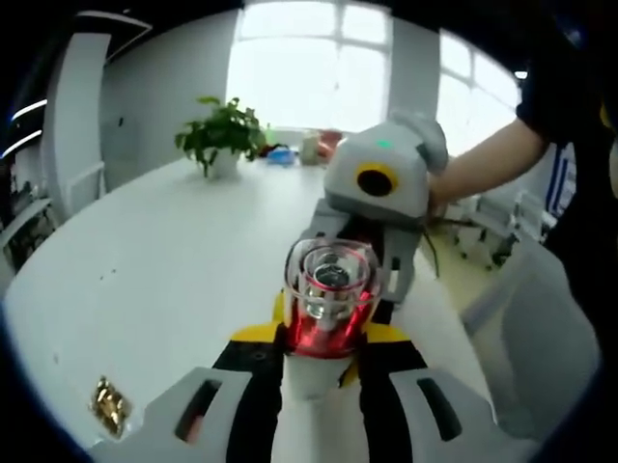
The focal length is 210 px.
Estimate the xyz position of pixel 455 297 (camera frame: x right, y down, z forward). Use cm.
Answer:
(126.8, 60.1, 145.4)

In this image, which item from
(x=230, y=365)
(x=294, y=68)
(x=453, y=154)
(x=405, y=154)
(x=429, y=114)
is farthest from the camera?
(x=453, y=154)

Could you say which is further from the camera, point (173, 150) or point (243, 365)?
point (173, 150)

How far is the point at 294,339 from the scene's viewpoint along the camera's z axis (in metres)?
0.088

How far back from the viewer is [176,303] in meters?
0.228

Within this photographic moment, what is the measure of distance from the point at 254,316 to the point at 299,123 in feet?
7.228

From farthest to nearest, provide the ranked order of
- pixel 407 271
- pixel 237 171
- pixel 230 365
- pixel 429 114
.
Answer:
pixel 429 114 → pixel 237 171 → pixel 407 271 → pixel 230 365

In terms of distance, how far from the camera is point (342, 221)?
163mm

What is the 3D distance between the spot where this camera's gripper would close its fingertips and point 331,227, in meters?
0.067

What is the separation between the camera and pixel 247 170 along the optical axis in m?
0.863

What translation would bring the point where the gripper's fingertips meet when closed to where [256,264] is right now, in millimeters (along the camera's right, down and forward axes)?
(-92, 6, 201)

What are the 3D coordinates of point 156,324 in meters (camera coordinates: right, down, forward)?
(-0.205, 0.123, 0.189)

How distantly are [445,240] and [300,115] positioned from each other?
2353mm

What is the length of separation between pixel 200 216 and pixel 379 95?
2.277 m

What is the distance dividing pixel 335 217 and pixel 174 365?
236 millimetres

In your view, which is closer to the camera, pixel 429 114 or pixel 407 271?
pixel 407 271

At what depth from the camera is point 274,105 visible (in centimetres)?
191.1

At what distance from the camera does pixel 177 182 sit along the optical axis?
2.250 feet

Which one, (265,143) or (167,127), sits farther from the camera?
(167,127)

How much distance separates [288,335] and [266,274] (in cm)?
22.7

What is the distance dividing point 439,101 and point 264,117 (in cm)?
211.0

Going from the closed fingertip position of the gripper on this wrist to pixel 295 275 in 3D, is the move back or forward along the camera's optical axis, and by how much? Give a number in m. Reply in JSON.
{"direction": "back", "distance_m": 0.039}

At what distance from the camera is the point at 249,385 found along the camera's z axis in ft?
0.181

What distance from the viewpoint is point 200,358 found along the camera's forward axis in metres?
0.170

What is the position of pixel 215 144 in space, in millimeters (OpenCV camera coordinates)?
(-350, -309, 629)

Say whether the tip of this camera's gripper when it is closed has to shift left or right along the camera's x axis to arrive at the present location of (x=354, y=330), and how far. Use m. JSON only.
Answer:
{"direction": "right", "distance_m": 0.021}

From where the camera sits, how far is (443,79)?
161.3 cm
